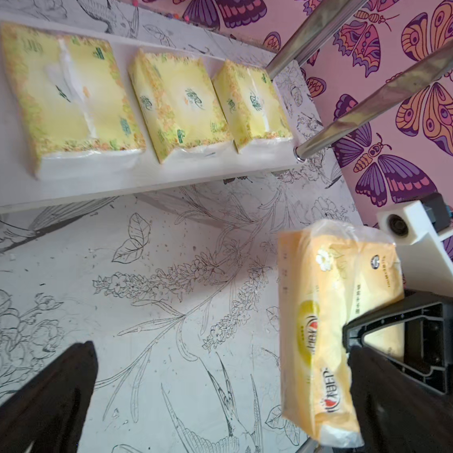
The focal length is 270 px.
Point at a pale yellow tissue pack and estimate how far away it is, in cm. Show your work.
Position in the image: (183, 115)
Opposite edges: (162, 53), (198, 157)
Apparent size = sqrt((198 - 162)^2 + (157 - 53)^2) = 110 px
Actual size: about 12.7 cm
Distance = focal length * actual size / apparent size = 270 * 12.7 / 110 = 31.2 cm
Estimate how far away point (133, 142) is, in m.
0.258
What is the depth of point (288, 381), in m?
0.195
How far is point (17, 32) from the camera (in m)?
0.231
